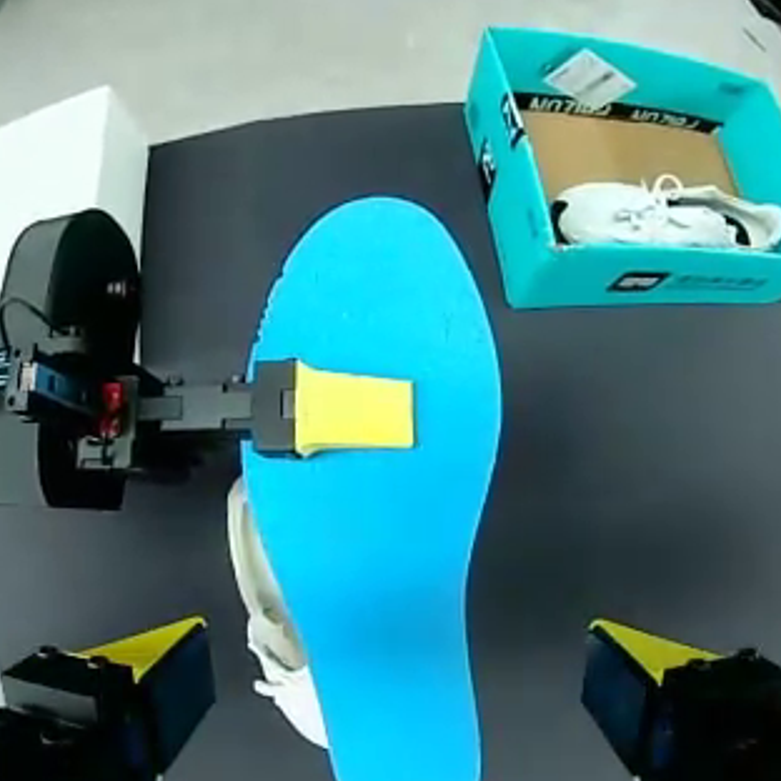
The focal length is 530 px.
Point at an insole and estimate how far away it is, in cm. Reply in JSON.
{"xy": [376, 296], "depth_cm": 18.1}
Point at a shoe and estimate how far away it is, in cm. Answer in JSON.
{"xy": [604, 211], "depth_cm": 50.1}
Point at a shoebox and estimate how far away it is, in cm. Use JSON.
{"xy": [566, 111], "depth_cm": 57.1}
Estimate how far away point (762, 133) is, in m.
0.495
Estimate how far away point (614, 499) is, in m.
0.539
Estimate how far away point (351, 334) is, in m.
0.177
